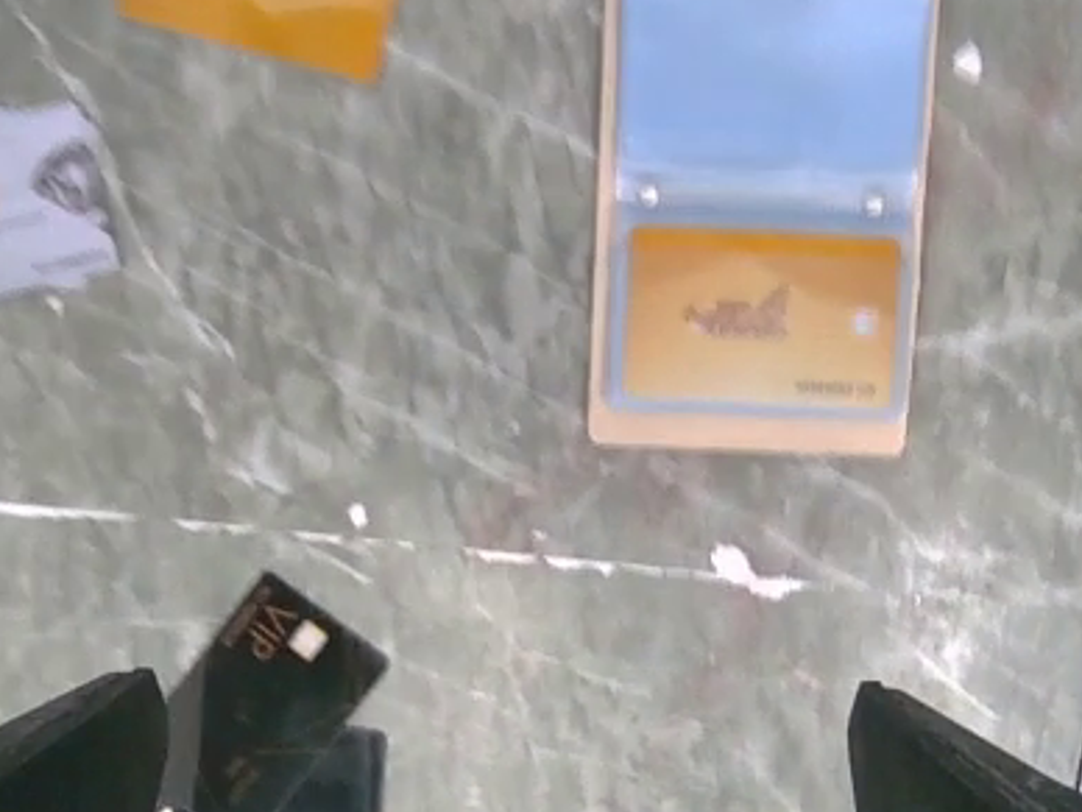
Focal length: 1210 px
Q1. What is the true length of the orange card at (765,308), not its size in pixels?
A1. 8.5 cm

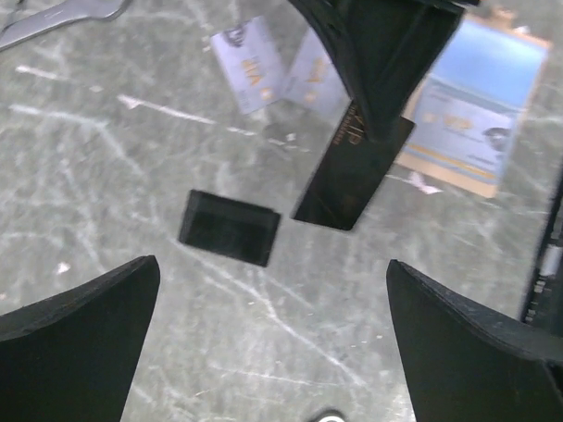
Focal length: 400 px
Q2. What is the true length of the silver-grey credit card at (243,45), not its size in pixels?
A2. 8.4 cm

